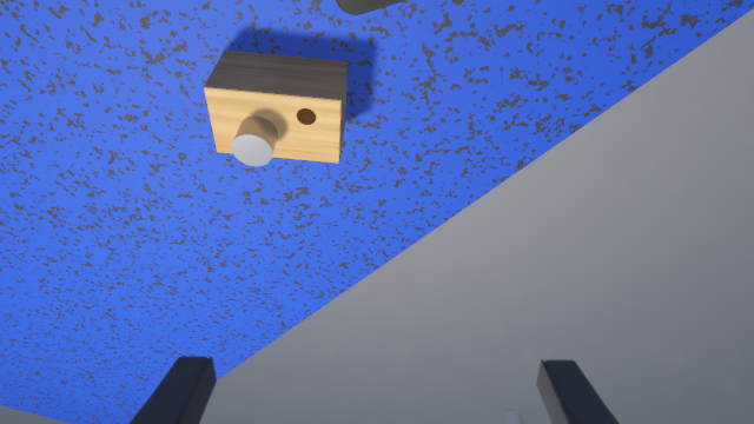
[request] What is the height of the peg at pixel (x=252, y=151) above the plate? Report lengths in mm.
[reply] 16
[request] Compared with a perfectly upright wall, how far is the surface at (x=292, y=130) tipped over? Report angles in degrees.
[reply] 90
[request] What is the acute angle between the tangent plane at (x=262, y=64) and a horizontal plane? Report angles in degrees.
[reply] 90
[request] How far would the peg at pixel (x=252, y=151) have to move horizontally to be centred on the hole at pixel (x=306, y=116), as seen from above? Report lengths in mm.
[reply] 29
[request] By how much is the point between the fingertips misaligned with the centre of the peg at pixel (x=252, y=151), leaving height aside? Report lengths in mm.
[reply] 72
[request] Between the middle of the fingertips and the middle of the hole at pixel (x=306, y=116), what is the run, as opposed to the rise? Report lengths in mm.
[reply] 44
